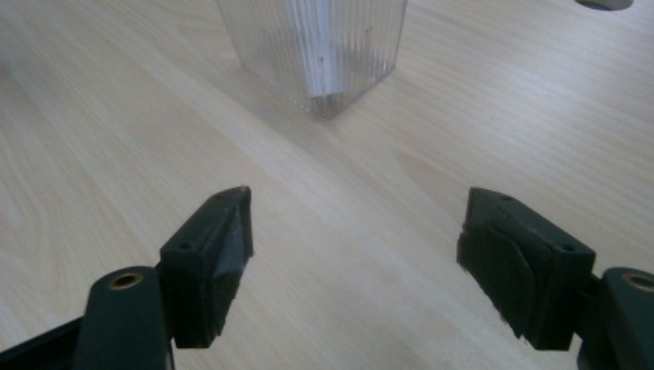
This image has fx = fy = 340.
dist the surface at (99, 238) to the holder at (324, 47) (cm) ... 16.8
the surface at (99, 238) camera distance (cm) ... 19.2
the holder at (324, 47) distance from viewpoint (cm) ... 18.0
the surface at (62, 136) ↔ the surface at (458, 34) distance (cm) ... 31.5
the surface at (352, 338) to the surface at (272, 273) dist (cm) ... 5.1
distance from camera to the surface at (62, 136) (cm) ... 24.0
